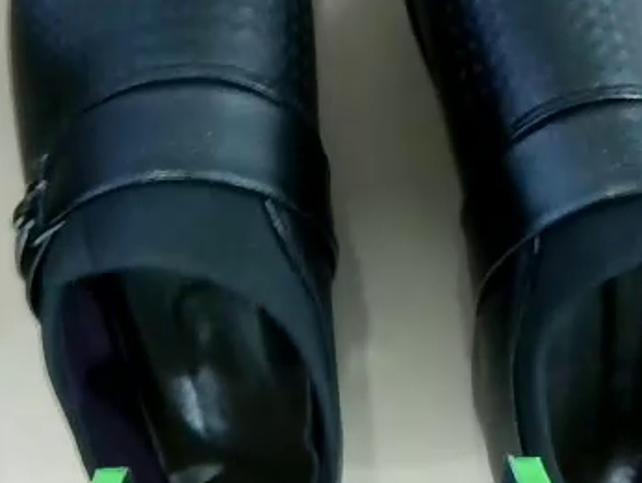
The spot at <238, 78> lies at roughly 142 mm from the camera.
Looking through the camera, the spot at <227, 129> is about 136 mm away.
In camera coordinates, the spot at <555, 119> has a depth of 149 mm.
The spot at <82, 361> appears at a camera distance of 148 mm.
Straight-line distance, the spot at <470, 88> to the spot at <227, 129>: 69 mm.
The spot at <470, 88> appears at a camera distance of 170 mm.
